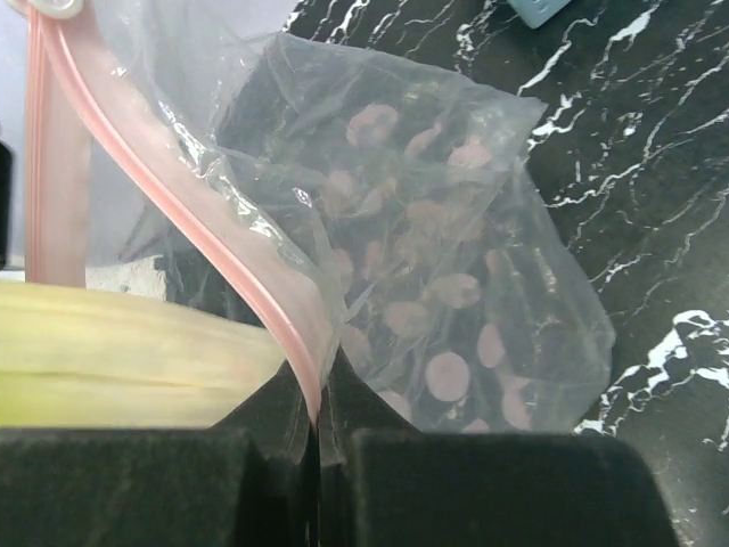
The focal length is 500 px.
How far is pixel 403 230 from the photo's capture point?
410 millimetres

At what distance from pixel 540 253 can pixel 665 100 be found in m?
0.142

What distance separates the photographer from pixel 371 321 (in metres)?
0.401

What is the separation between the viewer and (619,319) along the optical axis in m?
0.381

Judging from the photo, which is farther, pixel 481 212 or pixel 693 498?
pixel 481 212

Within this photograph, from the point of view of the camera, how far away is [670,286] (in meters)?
0.366

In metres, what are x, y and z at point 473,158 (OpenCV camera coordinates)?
(0.094, -0.100, 0.441)

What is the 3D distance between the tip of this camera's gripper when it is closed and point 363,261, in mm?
256

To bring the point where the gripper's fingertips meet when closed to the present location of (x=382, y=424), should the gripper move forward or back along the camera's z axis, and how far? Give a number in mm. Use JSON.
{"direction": "back", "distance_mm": 67}

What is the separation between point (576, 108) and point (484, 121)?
0.246 ft

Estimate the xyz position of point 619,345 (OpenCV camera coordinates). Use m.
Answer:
(0.187, 0.053, 0.378)

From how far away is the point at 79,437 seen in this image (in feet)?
0.106

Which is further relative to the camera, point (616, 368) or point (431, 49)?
point (431, 49)

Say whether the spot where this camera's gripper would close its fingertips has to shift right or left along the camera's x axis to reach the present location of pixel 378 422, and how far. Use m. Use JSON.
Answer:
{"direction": "right", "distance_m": 0.017}

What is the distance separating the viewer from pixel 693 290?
35.8 cm

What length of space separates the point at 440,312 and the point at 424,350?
32 mm

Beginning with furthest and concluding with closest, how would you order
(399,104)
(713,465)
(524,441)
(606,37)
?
(399,104)
(606,37)
(713,465)
(524,441)

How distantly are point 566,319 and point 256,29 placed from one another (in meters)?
0.529

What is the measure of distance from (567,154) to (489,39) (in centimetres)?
14.4

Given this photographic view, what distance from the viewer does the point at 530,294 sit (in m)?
0.395

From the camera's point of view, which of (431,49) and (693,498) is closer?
(693,498)

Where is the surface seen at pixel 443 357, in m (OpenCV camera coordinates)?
(0.062, 0.066, 0.396)

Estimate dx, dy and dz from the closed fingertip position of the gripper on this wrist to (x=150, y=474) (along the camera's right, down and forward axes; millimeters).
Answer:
(1, -8, -118)

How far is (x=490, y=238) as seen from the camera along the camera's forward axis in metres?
0.415

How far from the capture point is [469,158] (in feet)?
1.448

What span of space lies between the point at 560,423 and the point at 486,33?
35.4cm

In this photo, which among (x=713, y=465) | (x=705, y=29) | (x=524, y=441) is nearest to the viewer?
(x=524, y=441)
